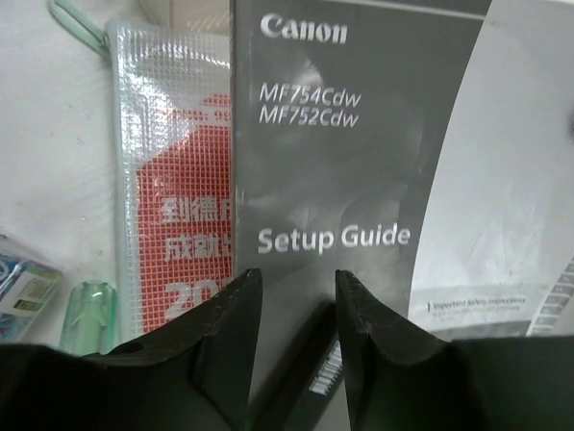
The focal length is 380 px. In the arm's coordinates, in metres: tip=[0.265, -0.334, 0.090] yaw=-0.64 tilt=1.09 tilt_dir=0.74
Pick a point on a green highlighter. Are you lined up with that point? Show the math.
Green highlighter: pixel (293, 411)
Going straight down, the gripper lands at: (290, 278)
Offset right in the picture ≈ 0.005 m
Offset up in the picture ≈ -0.056 m
Picture right, in the arm's axes = (cos(yaw), sin(yaw)) = (cos(-0.64), sin(-0.64)) = (0.802, -0.597)
Picture up, in the arm's axes = (-sin(yaw), cos(yaw)) = (0.597, 0.802)
Move = offset right × picture right + offset up × picture up = 0.005 × (0.802, -0.597) + (-0.056) × (0.597, 0.802) = (-0.029, -0.048) m
Target = tip + move = (0.265, -0.334) + (-0.029, -0.048) = (0.236, -0.382) m
Length of the move = √((-0.029)² + (-0.048)²) = 0.056 m
Lined up (within 0.02 m)? 0.056 ≥ 0.02, so no
